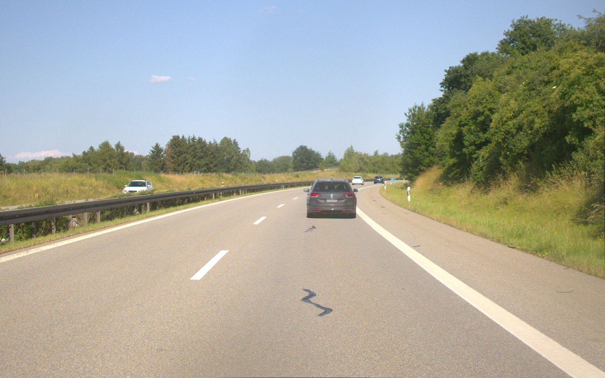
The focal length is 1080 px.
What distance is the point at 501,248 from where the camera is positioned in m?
22.8

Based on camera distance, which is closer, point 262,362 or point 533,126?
point 262,362

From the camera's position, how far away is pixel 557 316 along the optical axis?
11916mm

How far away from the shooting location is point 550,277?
16.5m

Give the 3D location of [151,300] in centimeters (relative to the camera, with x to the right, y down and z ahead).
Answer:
(-180, 138, 1307)

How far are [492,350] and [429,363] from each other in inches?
40.6

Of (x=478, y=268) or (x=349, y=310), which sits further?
(x=478, y=268)

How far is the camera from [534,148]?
49.2m

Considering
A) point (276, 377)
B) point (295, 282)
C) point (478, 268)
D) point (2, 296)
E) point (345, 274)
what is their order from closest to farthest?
1. point (276, 377)
2. point (2, 296)
3. point (295, 282)
4. point (345, 274)
5. point (478, 268)

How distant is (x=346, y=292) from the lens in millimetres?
14109

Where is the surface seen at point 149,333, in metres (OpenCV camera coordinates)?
(-1.45, 1.42, 10.39)

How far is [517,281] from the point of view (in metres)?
15.9

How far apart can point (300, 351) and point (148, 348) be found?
1.34 meters

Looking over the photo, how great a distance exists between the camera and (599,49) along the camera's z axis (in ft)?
146

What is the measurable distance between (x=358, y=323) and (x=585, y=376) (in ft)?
10.7

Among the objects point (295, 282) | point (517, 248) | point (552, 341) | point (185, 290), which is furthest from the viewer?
point (517, 248)

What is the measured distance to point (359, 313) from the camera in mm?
12026

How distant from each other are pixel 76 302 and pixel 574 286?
6.91m

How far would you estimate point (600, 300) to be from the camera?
13.6 m

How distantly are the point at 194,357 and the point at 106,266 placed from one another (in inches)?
354

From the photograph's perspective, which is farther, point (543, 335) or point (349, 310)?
point (349, 310)

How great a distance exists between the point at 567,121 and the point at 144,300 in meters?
31.2

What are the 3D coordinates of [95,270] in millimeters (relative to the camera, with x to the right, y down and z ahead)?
(-3238, 1335, 17091)
